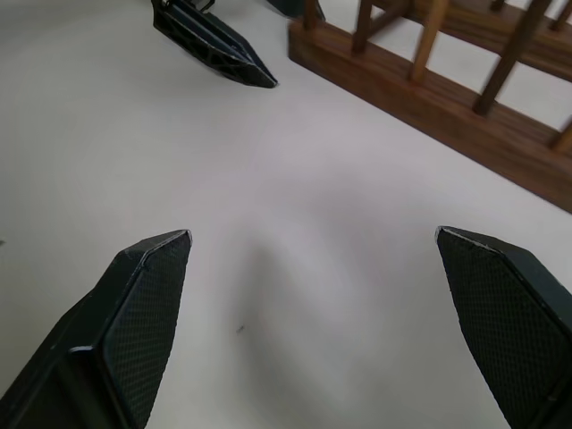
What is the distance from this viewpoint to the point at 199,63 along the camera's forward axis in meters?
0.22

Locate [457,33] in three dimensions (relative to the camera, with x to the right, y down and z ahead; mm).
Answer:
(117, -120, 232)

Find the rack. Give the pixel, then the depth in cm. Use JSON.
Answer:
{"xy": [429, 97], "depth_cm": 17.9}

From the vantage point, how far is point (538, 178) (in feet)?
0.52

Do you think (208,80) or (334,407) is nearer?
(334,407)

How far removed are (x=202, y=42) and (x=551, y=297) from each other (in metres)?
0.20

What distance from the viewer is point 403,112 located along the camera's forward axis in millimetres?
190

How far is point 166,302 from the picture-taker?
8.1 cm

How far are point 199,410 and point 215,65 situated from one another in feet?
0.60

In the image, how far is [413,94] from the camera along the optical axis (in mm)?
182

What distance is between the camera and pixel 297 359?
128mm

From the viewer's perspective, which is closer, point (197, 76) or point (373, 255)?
point (373, 255)

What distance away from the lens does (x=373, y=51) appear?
20.2 centimetres

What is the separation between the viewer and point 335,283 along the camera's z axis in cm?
14.3

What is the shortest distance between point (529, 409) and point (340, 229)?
0.10 metres

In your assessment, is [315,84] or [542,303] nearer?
[542,303]

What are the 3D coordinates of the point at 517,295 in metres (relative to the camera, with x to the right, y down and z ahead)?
(0.045, 0.016, 0.067)
